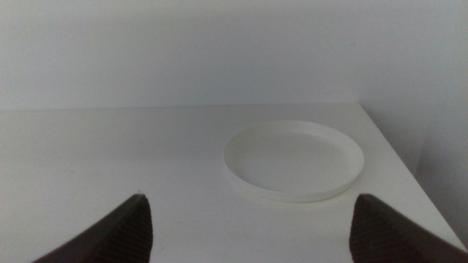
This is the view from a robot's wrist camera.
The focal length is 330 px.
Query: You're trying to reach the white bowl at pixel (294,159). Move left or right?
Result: Right
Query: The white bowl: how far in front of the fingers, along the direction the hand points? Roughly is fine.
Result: 32 centimeters
